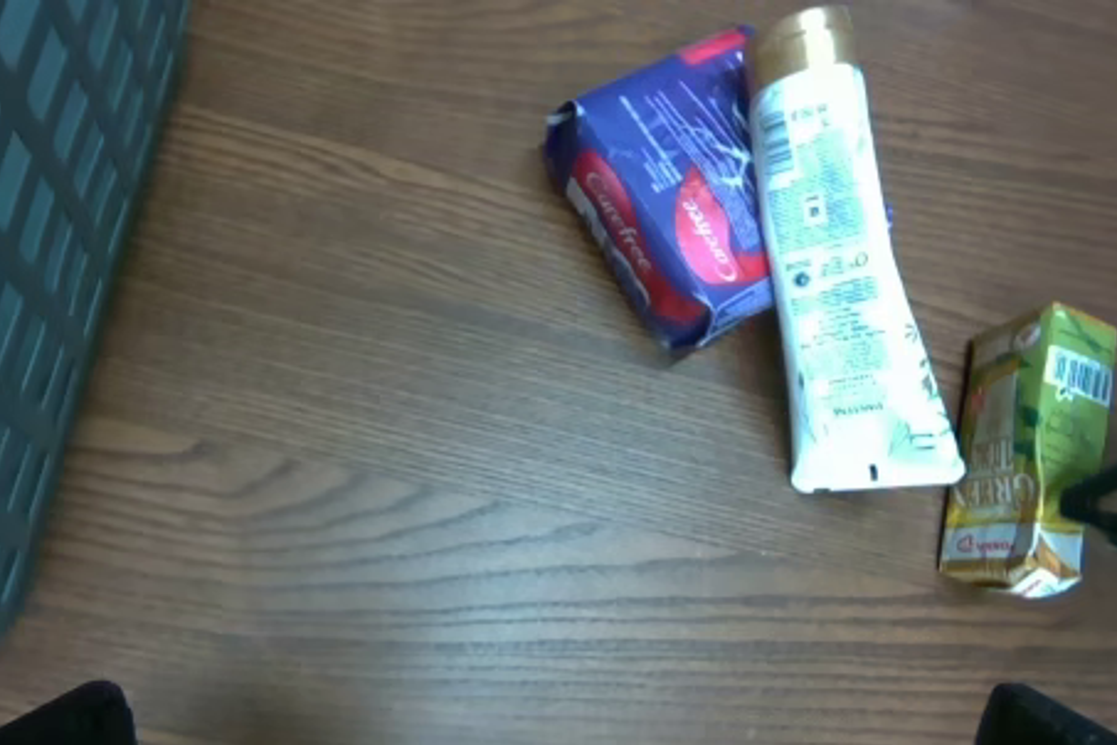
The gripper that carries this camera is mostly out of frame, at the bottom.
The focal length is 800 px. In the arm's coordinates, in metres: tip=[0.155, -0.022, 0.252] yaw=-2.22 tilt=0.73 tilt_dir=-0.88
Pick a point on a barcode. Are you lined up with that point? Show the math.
Barcode: at (1076, 373)
Going straight down, the gripper lands at: (419, 670)
Error right in the image ≈ 0.297 m
Error up in the image ≈ 0.136 m
Image right, in the arm's axes = (cos(yaw), sin(yaw)) = (cos(-2.22), sin(-2.22)) = (-0.605, -0.797)
Image up, in the arm's axes = (-sin(yaw), cos(yaw)) = (0.797, -0.605)
Move = error right · image right + error up · image up = 0.297 · (-0.605, -0.797) + 0.136 · (0.797, -0.605) = (-0.071, -0.319) m
New position = tip + move = (0.155, -0.022) + (-0.071, -0.319) = (0.084, -0.341) m
Distance to move = √((-0.071)² + (-0.319)²) = 0.327 m
Lined up (within 0.02 m)? 0.327 ≥ 0.02, so no
